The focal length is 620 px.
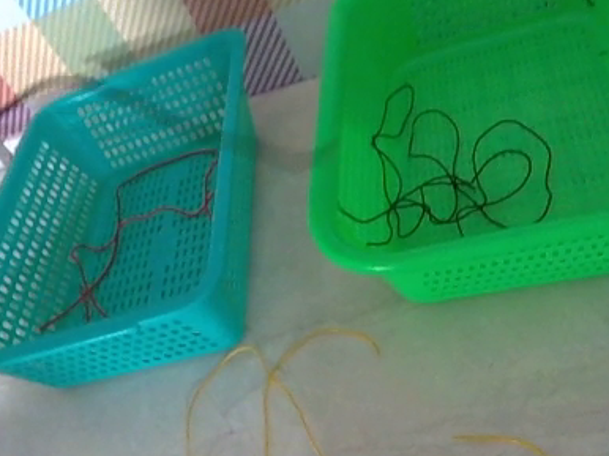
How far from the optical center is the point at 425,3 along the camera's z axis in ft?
2.038

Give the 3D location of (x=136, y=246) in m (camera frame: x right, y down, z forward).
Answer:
(-0.171, 0.020, 0.631)

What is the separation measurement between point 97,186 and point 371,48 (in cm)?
34.2

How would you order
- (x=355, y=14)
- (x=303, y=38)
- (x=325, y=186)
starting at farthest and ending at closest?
(x=303, y=38) → (x=355, y=14) → (x=325, y=186)

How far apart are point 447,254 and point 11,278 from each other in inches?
16.00

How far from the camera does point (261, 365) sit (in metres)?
0.479

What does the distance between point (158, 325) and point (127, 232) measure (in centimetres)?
24.6

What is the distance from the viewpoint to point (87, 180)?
70.7 cm

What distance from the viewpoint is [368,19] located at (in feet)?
2.002

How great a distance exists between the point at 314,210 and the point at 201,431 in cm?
19.0

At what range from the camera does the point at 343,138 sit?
48.9 centimetres

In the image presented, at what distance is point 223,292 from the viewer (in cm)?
44.4

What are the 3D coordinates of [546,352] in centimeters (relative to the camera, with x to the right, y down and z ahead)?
(15.8, 8.1, 39.9)

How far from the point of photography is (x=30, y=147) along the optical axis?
65.5 cm

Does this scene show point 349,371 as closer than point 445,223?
Yes

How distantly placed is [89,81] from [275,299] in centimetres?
41.8

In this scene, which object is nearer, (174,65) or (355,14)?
(355,14)

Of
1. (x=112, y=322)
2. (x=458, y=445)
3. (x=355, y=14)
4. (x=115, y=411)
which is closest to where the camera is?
(x=458, y=445)

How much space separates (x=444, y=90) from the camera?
60.4cm

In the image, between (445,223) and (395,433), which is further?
(445,223)

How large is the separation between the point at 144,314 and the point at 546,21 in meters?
0.466

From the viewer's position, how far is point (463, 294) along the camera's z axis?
43.1 centimetres

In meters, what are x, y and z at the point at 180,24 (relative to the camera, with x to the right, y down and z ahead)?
(-0.138, -0.224, 0.706)
